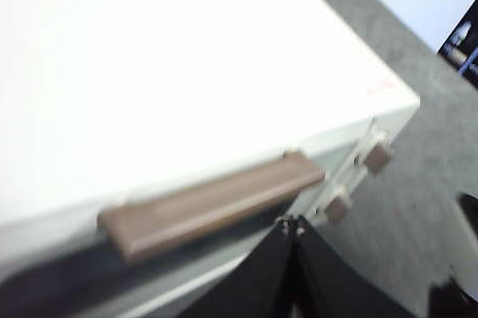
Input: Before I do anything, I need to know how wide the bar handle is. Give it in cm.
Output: 2.6 cm
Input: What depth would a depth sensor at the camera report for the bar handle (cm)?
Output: 24.9 cm
